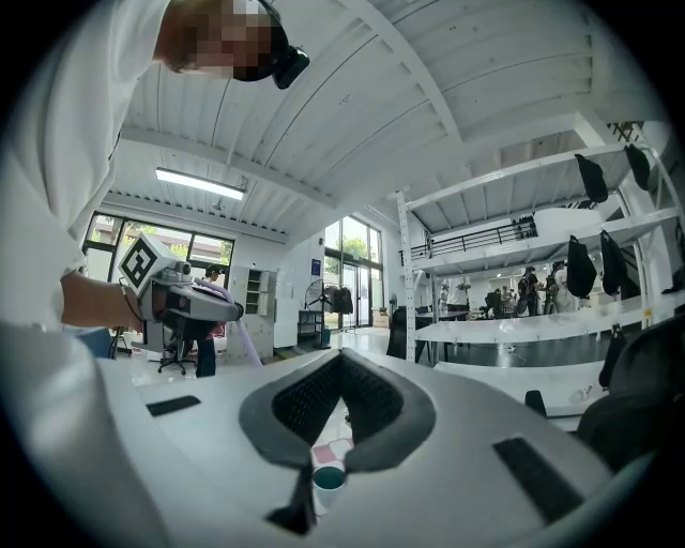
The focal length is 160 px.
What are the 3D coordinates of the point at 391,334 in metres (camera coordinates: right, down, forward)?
(0.475, 0.632, 1.532)

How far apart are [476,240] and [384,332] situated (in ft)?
14.662

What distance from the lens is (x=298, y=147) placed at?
1.476 m

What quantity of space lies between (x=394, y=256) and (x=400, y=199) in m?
5.487

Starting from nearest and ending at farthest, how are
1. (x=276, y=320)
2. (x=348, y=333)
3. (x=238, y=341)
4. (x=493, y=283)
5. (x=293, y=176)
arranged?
(x=293, y=176) < (x=238, y=341) < (x=276, y=320) < (x=348, y=333) < (x=493, y=283)

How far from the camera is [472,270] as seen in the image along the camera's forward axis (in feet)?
3.578

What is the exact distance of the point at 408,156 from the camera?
1550 millimetres

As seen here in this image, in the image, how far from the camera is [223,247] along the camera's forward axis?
298.6cm

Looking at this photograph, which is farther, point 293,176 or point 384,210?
point 384,210

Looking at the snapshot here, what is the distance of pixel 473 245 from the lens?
188.90 inches

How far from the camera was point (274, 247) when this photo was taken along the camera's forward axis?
3516 millimetres

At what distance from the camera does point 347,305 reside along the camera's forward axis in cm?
413.8

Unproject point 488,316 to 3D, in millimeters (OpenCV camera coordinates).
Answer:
(3135, 968, 2749)

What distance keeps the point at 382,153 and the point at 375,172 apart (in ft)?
1.015

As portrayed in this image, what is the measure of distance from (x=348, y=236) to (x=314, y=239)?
1.355 m

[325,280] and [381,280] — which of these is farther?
[381,280]

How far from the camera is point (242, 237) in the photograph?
310.2 centimetres

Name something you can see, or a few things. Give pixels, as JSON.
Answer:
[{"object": "cup", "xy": [328, 483]}]
